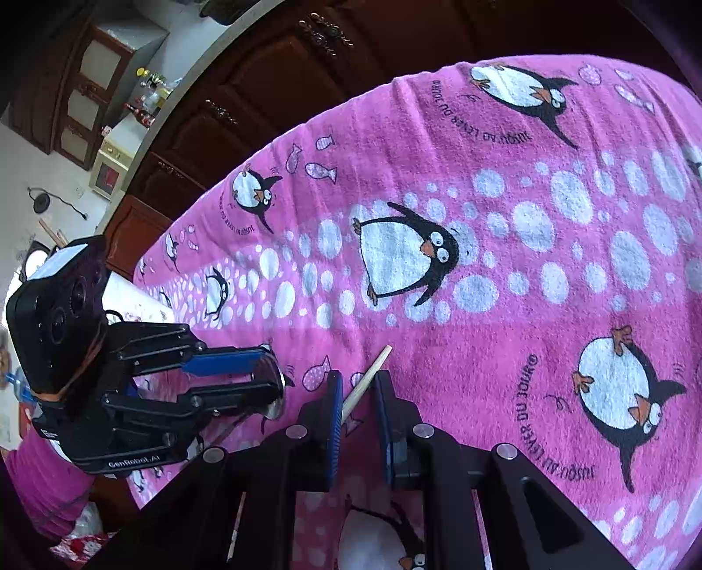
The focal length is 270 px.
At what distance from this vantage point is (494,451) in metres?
0.067

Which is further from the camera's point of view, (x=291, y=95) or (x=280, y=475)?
(x=291, y=95)

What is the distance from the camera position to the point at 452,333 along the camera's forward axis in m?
0.107

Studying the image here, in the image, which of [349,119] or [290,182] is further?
[290,182]

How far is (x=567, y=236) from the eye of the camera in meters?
0.080

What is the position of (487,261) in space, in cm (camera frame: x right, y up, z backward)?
(5.6, 2.1, -10.2)

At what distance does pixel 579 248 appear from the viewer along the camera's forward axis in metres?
0.077

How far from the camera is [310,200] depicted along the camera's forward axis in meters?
0.159

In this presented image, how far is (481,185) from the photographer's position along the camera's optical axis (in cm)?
10.1

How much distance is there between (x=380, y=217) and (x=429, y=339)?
2.62 inches

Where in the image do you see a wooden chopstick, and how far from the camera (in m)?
[367,382], 0.121 m

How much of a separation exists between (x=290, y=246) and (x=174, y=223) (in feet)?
0.729

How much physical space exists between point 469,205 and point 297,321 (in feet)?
0.377

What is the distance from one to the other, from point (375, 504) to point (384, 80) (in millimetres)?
833

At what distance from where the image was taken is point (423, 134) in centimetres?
11.0

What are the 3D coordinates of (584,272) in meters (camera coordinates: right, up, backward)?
(0.090, 0.015, -0.076)

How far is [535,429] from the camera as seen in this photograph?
0.075m

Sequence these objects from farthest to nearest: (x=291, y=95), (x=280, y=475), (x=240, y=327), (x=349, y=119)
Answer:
(x=291, y=95), (x=240, y=327), (x=349, y=119), (x=280, y=475)
